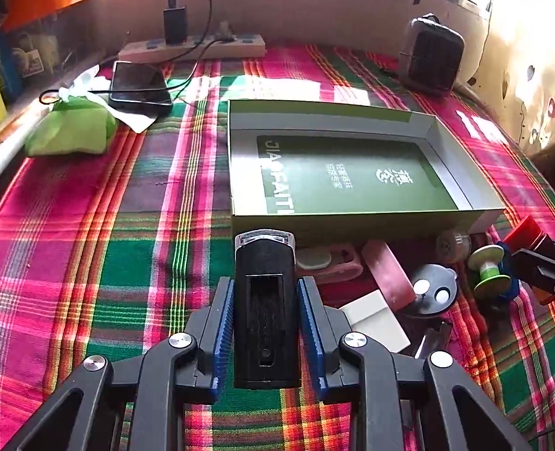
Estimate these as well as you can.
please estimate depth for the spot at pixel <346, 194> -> approximately 23.4 centimeters
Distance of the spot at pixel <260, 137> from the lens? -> approximately 27.0 centimeters
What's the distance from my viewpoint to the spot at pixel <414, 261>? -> approximately 19.9 centimeters
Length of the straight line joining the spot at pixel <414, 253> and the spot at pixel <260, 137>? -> approximately 17.7 centimeters
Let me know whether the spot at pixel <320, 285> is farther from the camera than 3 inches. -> yes
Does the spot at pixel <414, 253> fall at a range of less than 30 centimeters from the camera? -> yes
